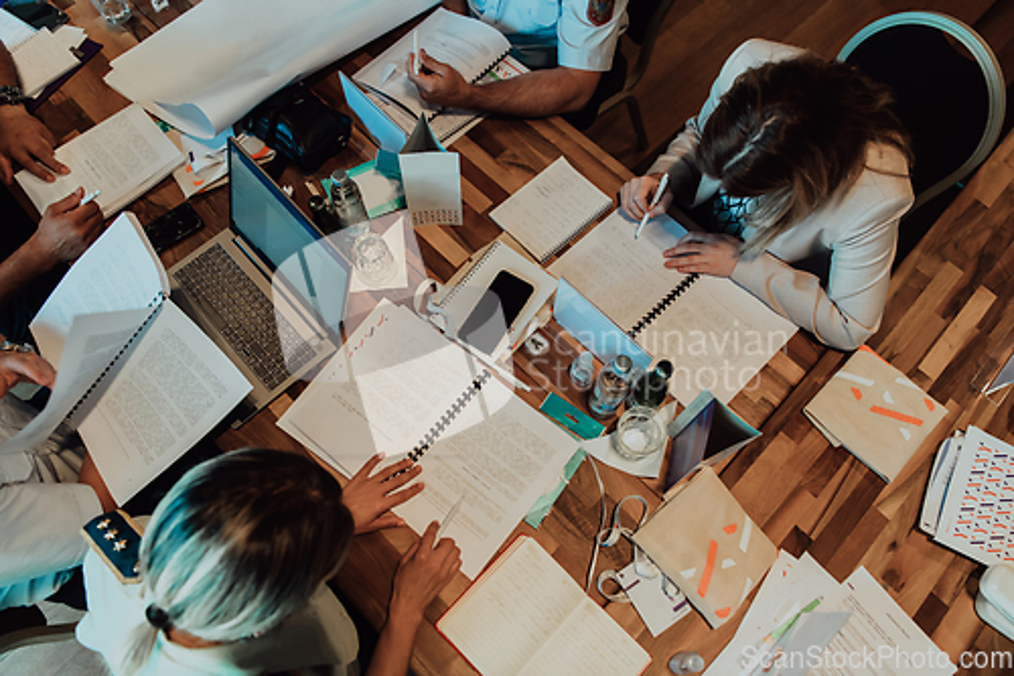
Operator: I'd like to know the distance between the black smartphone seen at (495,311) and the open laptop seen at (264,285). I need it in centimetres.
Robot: It comes to 38.7 centimetres.
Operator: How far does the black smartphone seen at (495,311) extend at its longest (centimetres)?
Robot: Approximately 13.2 centimetres.
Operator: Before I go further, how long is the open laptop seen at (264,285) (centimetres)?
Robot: It's 41.8 centimetres long.
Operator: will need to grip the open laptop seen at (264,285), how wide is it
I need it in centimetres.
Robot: Somewhere near 28.9 centimetres.
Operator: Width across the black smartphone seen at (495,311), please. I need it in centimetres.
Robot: I'd put it at 6.5 centimetres.
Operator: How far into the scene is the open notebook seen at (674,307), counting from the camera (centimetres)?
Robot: That's 110.5 centimetres.
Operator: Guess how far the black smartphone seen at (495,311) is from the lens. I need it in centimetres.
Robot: I'd estimate 104.2 centimetres.
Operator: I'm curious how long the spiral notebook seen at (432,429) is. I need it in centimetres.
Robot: I'd say 38.5 centimetres.
